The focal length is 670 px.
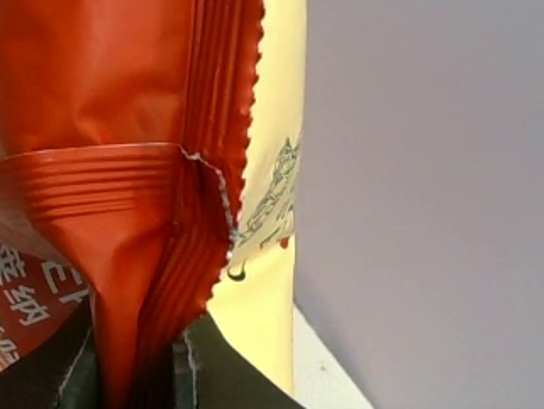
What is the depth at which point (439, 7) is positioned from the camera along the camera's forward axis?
21.70 inches

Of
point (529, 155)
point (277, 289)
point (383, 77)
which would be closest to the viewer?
point (277, 289)

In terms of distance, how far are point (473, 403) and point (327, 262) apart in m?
0.193

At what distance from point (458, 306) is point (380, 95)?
0.205 meters

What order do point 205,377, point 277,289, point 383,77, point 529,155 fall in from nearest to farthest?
point 205,377 < point 277,289 < point 529,155 < point 383,77

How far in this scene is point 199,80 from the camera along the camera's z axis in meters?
0.104

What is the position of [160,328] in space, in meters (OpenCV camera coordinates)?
(-0.018, 0.020, 0.105)

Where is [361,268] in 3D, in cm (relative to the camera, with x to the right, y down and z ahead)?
(8.8, 6.5, 68.7)

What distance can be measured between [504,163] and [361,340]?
251 millimetres

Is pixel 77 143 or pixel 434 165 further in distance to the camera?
pixel 434 165

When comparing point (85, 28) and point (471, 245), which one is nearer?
point (85, 28)

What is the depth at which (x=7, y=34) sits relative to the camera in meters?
0.101

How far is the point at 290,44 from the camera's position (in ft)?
0.363

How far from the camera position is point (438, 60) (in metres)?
0.567

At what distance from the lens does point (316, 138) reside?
66.6cm

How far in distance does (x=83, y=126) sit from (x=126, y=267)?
0.075 feet

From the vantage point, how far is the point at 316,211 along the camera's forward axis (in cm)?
69.7

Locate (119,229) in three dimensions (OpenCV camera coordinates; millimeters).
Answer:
(-24, 4, 102)

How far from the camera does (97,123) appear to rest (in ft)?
0.328

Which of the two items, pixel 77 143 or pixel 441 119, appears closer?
pixel 77 143

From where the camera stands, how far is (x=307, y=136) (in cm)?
67.0

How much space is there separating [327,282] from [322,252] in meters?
0.035
